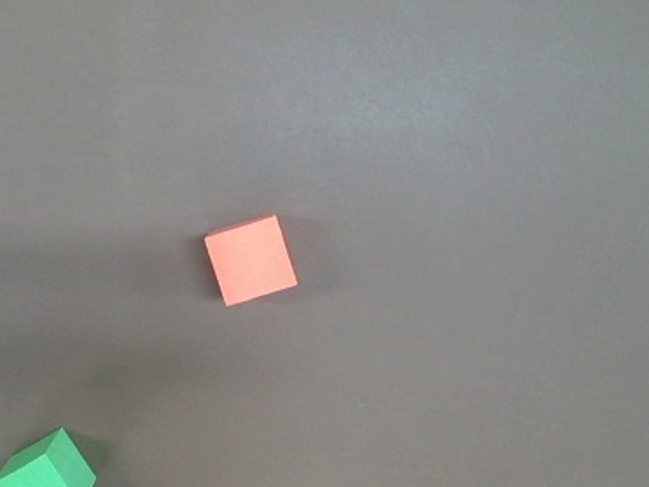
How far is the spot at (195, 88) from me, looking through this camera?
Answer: 59.0 cm
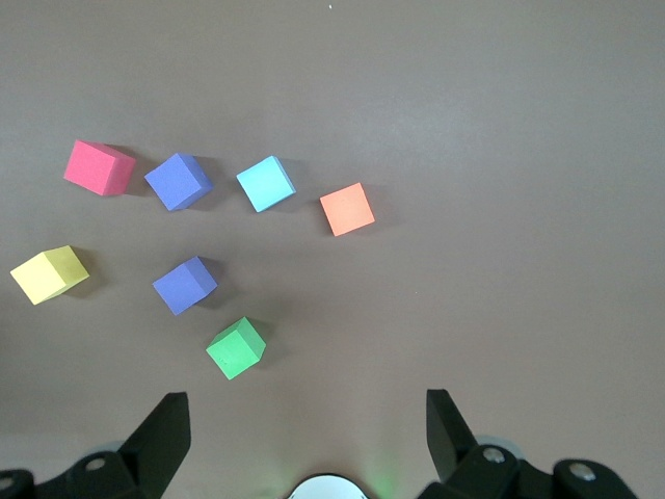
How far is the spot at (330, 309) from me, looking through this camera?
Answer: 66.4 cm
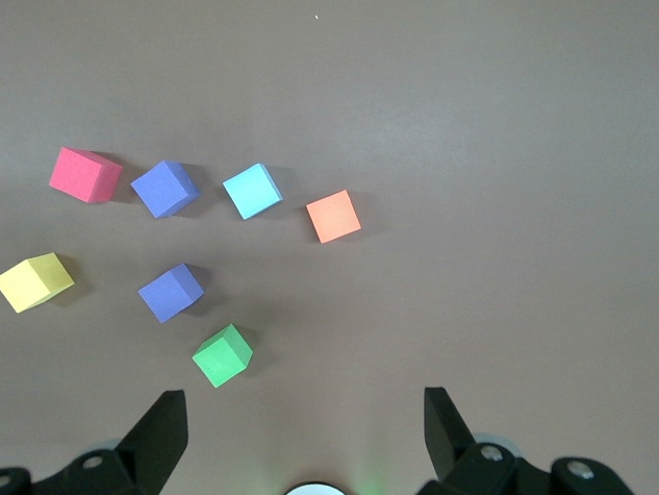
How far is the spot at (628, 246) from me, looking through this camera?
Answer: 64.4 cm
